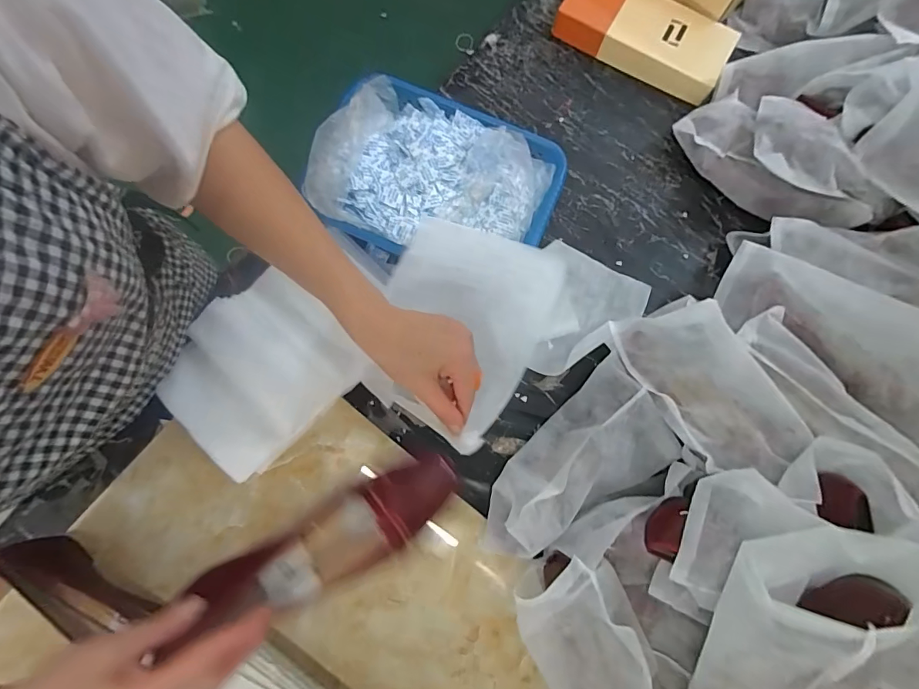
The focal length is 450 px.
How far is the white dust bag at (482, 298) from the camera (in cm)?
50.9
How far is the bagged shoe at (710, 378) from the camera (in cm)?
57.5
